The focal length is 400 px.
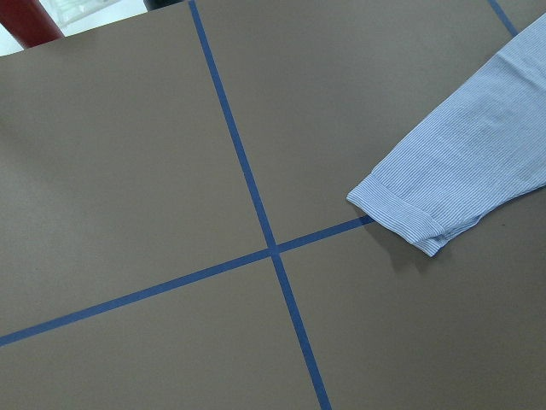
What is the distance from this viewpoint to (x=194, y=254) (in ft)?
1.507

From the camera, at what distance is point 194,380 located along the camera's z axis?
41.5 cm

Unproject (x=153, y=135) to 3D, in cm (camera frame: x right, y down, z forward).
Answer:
(-15.6, -9.3, 51.4)

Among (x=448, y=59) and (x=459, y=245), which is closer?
(x=459, y=245)

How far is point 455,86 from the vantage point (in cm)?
51.3

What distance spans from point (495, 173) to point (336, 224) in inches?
7.79

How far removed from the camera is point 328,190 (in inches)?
18.73

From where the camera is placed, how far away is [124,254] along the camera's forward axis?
1.524ft

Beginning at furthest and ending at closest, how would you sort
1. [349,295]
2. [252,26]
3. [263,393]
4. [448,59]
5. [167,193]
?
[252,26]
[448,59]
[167,193]
[349,295]
[263,393]

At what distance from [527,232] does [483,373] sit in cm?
16.4

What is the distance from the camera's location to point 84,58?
22.15 inches

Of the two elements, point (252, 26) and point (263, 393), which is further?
point (252, 26)

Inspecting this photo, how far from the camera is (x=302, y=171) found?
485 millimetres

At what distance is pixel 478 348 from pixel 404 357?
3.00 inches

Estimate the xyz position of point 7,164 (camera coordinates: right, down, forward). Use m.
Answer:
(-0.346, -0.056, 0.514)

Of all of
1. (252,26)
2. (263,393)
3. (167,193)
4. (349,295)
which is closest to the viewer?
(263,393)

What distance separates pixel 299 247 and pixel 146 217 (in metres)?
0.188

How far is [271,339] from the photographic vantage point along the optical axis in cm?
42.4

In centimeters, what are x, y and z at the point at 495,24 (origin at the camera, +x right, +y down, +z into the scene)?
(30.3, -25.0, 54.0)

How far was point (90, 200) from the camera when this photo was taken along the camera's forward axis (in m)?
0.490

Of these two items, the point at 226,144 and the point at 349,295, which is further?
the point at 226,144

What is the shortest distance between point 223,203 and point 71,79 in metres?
0.292

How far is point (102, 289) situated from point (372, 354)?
12.03 inches
